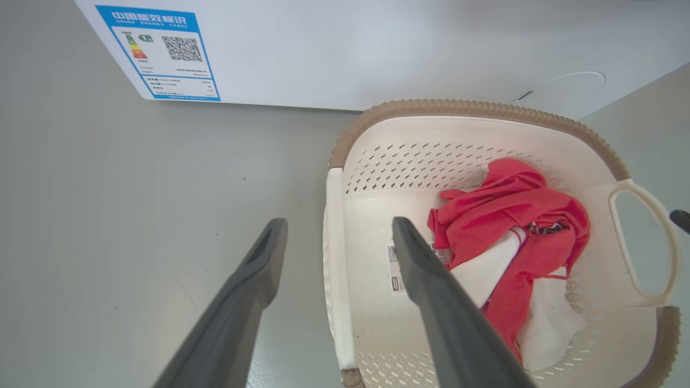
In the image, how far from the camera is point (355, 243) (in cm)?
30.1

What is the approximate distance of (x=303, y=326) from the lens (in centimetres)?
27.2

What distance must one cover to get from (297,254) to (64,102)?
0.32 metres

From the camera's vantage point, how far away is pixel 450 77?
0.27 metres

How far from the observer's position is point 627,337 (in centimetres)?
21.2

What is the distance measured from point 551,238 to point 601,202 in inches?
2.63

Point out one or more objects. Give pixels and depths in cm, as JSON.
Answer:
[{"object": "white appliance", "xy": [377, 49], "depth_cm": 22.6}]

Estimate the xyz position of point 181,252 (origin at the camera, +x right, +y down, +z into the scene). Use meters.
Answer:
(-0.167, 0.070, 0.267)

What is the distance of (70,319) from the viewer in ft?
0.75

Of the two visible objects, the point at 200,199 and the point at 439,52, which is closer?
the point at 439,52

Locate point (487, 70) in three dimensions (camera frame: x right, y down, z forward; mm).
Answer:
(144, -115, 257)

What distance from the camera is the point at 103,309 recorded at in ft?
0.78

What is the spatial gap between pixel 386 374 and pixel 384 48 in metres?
0.29

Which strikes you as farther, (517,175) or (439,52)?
(517,175)

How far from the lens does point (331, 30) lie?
20.6 centimetres

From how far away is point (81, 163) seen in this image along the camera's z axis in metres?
0.27

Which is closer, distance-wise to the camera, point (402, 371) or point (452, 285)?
point (452, 285)

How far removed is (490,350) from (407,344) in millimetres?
266
